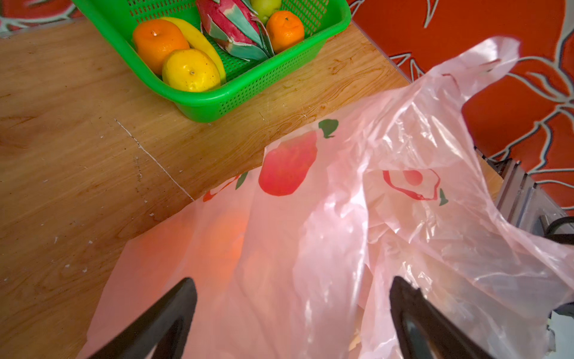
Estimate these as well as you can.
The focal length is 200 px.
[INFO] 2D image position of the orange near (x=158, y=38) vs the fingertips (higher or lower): Higher.
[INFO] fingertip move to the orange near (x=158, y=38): 7.3 inches left, 4.8 inches up and 10.8 inches forward.
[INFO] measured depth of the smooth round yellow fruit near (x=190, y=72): 10.3 inches.
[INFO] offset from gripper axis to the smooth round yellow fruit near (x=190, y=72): 5.1 inches left and 3.2 inches up.
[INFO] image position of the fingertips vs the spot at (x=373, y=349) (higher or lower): Higher.
